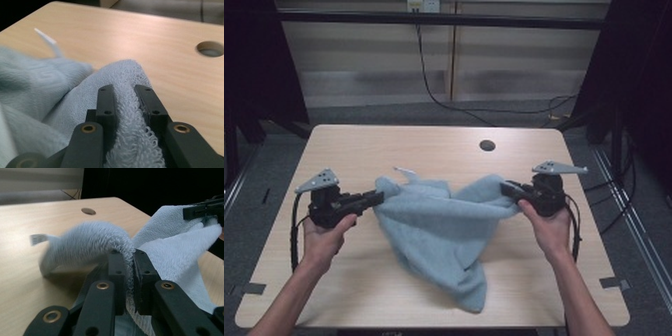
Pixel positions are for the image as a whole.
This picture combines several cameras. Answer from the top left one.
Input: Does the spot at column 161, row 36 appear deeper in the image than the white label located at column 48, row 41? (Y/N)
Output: N
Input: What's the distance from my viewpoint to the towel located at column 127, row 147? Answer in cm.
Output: 8.3 cm
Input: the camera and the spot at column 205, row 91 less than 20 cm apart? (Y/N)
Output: N
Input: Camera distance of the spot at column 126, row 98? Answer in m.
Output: 0.105 m
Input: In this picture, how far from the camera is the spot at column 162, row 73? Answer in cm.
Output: 31.0 cm
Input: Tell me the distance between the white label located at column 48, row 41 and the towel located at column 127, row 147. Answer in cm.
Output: 42.1 cm
